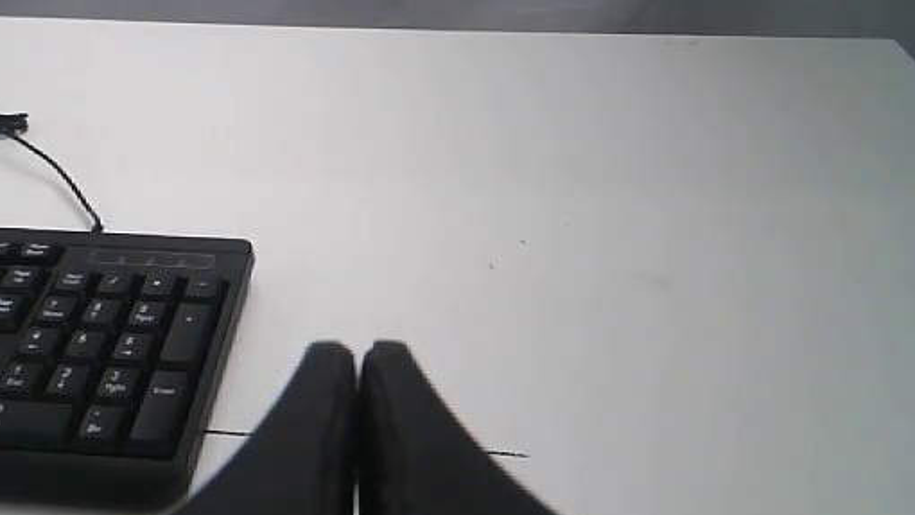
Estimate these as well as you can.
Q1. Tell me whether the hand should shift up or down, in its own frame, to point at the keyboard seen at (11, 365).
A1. down

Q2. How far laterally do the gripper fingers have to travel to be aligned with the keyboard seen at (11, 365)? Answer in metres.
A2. 0.13m left

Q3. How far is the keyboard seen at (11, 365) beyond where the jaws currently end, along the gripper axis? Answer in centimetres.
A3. 20cm

